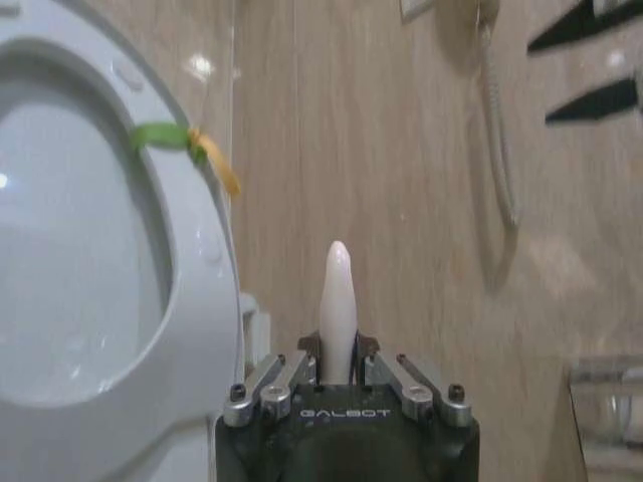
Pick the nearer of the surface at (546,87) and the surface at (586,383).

surface at (586,383)

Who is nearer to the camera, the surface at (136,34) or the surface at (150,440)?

surface at (150,440)

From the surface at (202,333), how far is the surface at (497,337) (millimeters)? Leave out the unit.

448

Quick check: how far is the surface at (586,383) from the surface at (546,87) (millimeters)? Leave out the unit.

343

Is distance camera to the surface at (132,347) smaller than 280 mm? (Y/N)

N

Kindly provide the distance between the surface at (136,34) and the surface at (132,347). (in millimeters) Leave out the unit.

650

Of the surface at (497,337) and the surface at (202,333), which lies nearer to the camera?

surface at (202,333)

